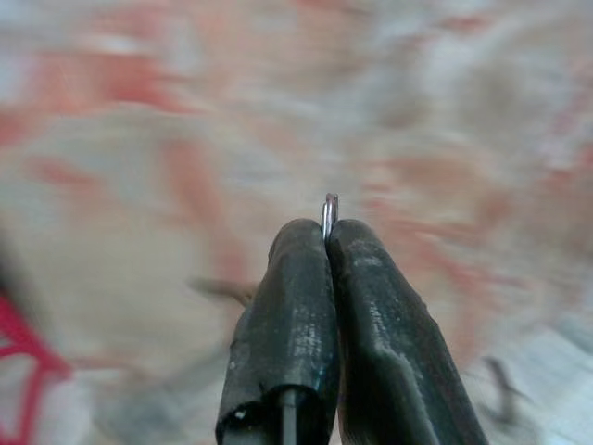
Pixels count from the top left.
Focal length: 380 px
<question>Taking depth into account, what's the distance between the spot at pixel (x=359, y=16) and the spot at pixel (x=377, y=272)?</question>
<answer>Roughly 243 millimetres.</answer>
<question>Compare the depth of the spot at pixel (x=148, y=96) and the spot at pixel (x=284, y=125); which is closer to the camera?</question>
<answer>The spot at pixel (x=148, y=96).</answer>
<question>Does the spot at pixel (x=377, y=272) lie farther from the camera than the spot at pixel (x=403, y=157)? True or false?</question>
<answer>False.</answer>
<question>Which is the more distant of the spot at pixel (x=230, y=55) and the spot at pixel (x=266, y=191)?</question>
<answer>The spot at pixel (x=266, y=191).</answer>
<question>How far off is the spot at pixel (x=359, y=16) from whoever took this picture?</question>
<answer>Roughly 257 millimetres.</answer>
